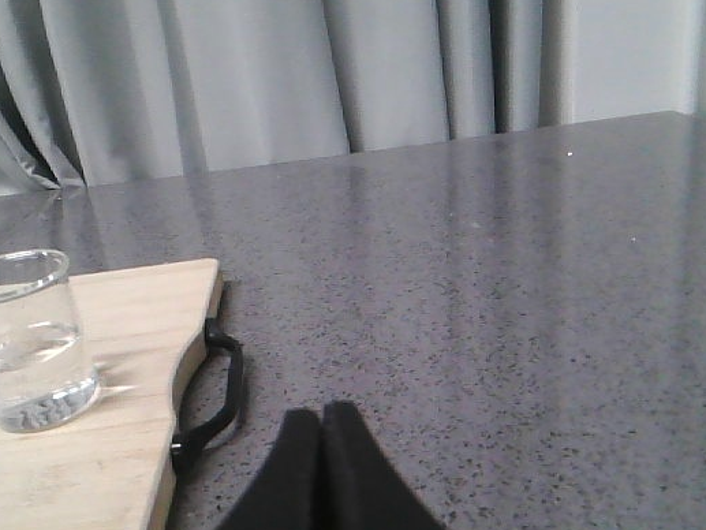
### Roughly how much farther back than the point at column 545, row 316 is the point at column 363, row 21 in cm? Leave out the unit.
35.5

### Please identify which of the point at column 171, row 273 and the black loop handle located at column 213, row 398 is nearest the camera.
black loop handle located at column 213, row 398

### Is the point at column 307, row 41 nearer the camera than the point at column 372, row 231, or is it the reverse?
point at column 372, row 231

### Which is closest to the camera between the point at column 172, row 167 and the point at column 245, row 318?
point at column 245, row 318

